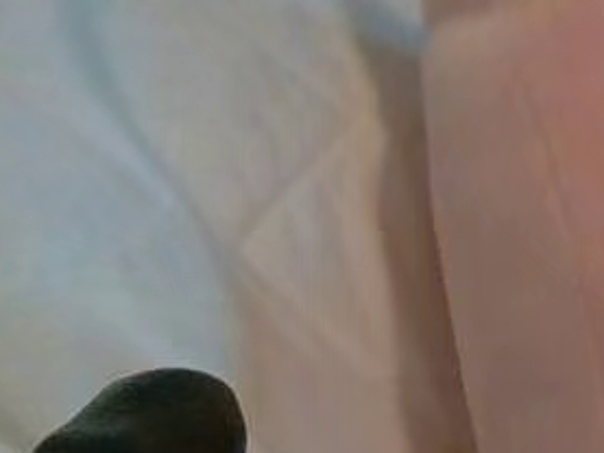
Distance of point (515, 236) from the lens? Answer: It's 0.218 m away.
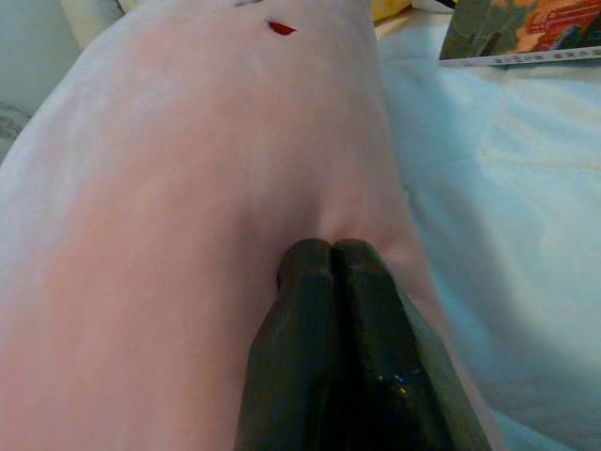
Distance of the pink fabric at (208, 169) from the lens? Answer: It's 0.101 m away.
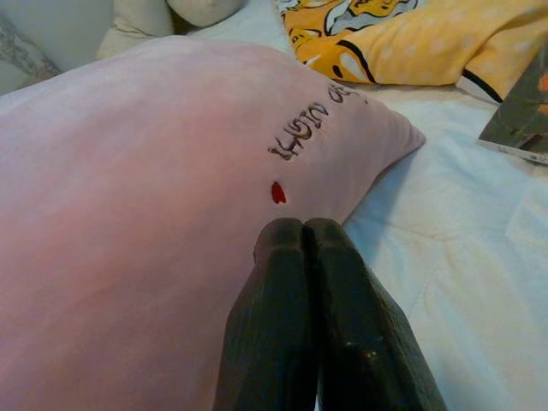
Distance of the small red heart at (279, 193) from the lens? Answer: It's 0.184 m away.
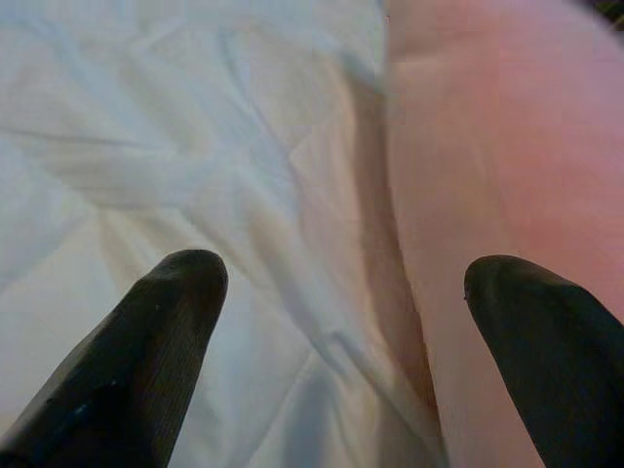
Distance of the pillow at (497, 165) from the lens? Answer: It's 0.190 m away.
